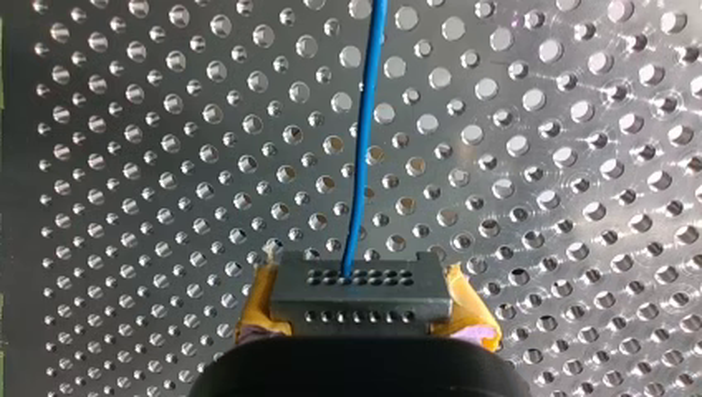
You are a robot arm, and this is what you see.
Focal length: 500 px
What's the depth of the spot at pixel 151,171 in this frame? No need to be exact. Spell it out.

Two hundred fifty-six millimetres

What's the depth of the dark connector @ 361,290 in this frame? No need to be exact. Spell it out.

One hundred twenty-two millimetres

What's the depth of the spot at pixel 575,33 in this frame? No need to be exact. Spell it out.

One hundred ninety-nine millimetres

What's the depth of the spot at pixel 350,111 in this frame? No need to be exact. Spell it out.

Two hundred twenty-six millimetres

